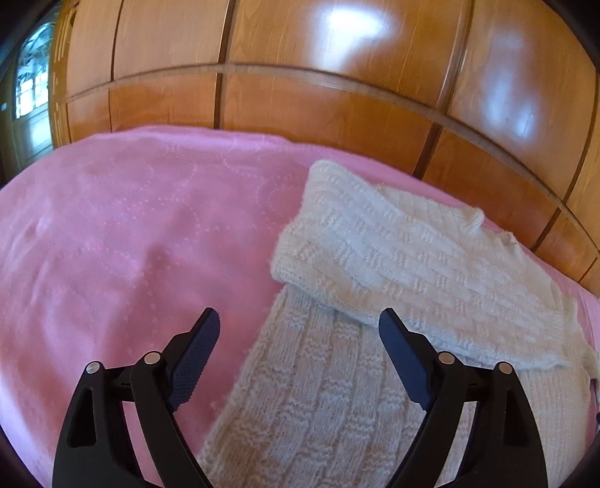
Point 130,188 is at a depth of 20.0 cm.
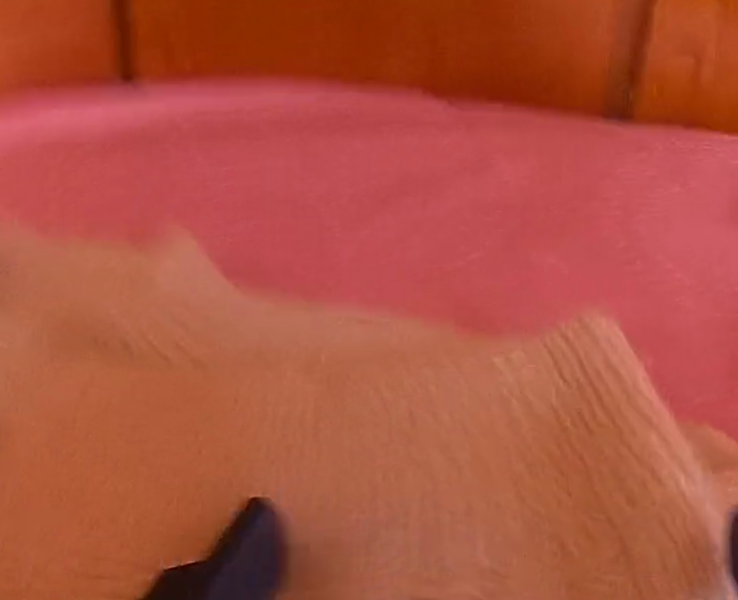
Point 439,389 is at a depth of 18.1 cm.
